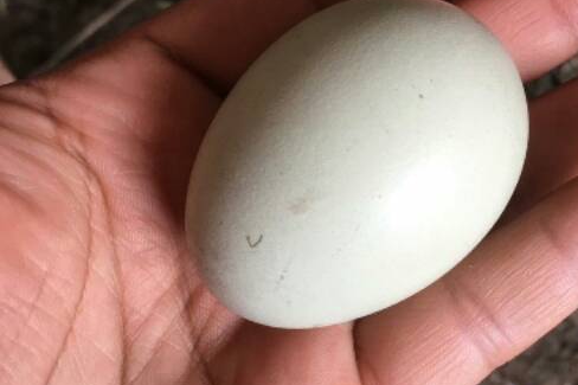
Can you estimate how wide the egg located at (357,161) actually is? (in centimeters) Digits only. Answer: 4.0
Estimate how far from the lens the egg located at (357,161) is. (in centimeters) Digits only. Answer: 21.1
